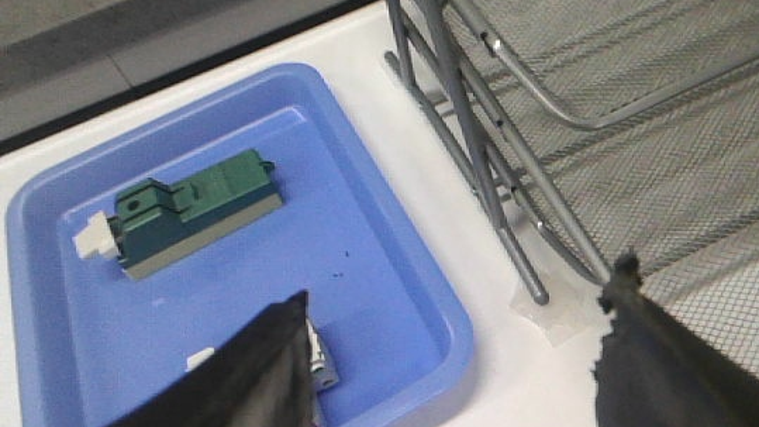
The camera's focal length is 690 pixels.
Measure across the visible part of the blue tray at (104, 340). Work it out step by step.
Physical span ≈ 26.1 cm
Opposite edges: (19, 393), (405, 216)
Apparent span = √((405 − 19)² + (393 − 216)²) = 425 px
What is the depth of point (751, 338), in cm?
40.2
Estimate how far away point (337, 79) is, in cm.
61.0
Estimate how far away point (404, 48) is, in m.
0.54
